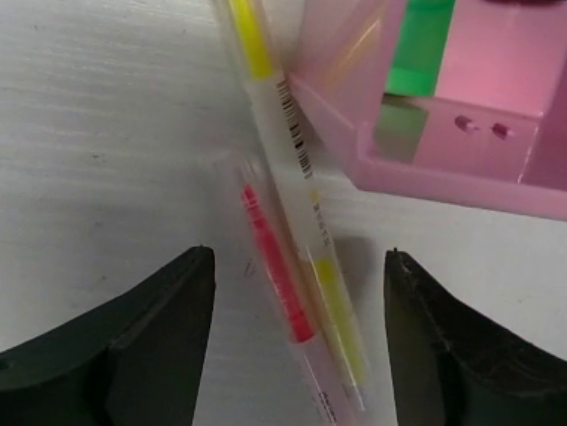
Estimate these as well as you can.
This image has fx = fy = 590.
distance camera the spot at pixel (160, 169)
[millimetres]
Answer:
approximately 147 millimetres
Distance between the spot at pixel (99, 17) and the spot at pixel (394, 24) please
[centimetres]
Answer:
approximately 8.5 centimetres
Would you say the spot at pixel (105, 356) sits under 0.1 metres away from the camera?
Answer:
yes
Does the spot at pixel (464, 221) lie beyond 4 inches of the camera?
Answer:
yes
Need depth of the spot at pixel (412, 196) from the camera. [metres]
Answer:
approximately 0.076 metres
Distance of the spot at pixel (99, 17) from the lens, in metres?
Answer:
approximately 0.133 metres
